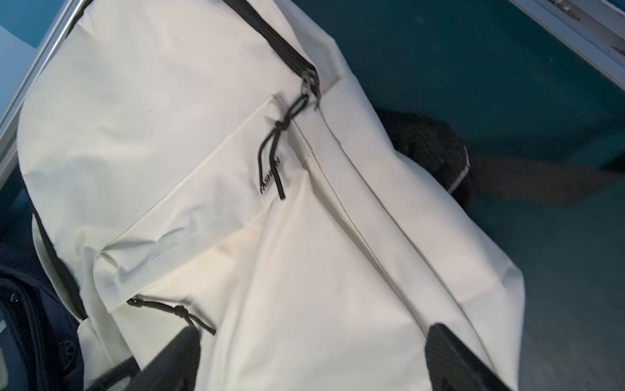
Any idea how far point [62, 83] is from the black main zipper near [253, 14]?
206 millimeters
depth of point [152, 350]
259 millimeters
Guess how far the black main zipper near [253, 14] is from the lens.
209 millimeters
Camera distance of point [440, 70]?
234 millimeters
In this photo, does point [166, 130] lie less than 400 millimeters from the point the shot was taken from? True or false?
true
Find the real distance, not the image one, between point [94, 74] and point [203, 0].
129 millimeters
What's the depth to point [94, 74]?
257 millimeters
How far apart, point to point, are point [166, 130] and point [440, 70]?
229 millimeters
